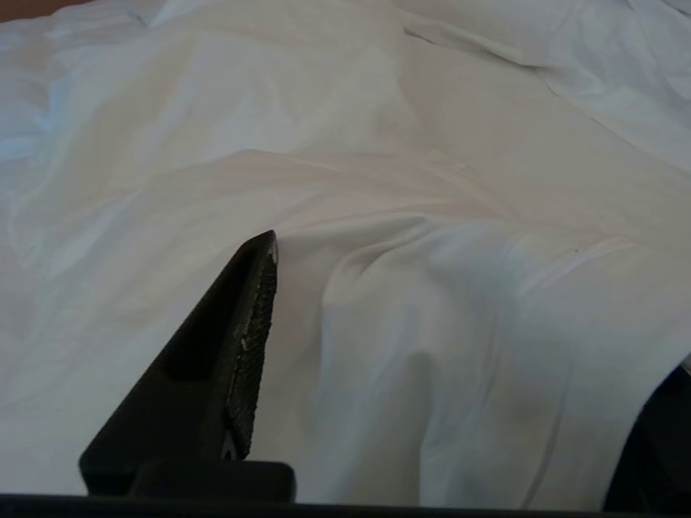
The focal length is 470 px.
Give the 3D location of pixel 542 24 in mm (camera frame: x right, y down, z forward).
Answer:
(249, -297, 583)

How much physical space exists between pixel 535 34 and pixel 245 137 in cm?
44.0

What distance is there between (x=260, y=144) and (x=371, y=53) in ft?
0.46

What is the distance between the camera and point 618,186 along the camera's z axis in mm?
418

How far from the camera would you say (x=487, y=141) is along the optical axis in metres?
0.51

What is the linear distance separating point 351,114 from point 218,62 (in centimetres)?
11.3

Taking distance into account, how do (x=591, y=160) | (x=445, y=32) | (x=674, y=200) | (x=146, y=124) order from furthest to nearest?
1. (x=445, y=32)
2. (x=591, y=160)
3. (x=674, y=200)
4. (x=146, y=124)

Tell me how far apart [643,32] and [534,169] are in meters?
0.20

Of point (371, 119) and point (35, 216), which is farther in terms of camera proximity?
point (371, 119)

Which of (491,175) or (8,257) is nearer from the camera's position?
(8,257)

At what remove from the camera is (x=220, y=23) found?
0.38 metres

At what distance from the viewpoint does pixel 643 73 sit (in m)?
0.49

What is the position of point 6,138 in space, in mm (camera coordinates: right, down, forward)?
(-478, -170, 672)

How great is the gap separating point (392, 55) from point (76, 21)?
1.00 meters

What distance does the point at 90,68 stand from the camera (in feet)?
1.12

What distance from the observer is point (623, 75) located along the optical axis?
1.661 ft

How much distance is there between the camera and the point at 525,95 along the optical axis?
569 millimetres

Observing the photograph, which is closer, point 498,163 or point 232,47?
point 232,47

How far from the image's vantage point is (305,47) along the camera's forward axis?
40.6cm

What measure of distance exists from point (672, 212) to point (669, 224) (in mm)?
17

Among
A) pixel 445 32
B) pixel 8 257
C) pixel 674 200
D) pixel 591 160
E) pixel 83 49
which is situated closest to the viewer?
pixel 8 257

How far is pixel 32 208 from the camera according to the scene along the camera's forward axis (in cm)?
30.3

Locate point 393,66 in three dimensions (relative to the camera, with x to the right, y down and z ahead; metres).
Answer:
(0.042, -0.168, 0.408)
